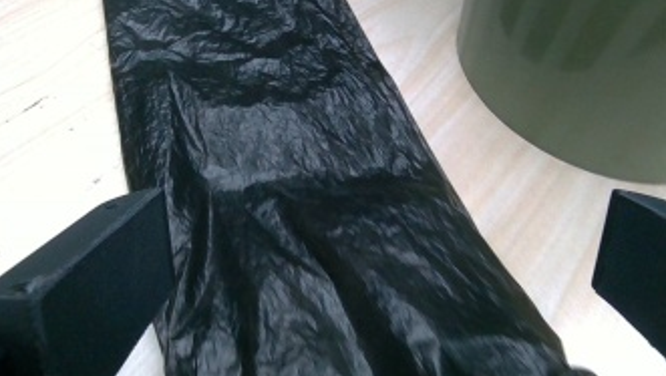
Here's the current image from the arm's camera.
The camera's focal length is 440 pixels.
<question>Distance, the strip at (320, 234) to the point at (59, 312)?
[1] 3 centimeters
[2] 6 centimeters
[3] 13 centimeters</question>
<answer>[3] 13 centimeters</answer>
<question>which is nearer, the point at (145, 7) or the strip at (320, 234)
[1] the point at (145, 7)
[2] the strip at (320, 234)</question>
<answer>[2] the strip at (320, 234)</answer>
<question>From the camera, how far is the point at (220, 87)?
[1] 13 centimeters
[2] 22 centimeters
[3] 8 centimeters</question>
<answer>[2] 22 centimeters</answer>
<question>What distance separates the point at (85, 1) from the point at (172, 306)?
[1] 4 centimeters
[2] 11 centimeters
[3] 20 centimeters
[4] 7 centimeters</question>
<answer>[3] 20 centimeters</answer>
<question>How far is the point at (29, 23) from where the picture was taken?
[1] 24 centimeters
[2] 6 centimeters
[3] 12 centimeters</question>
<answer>[1] 24 centimeters</answer>
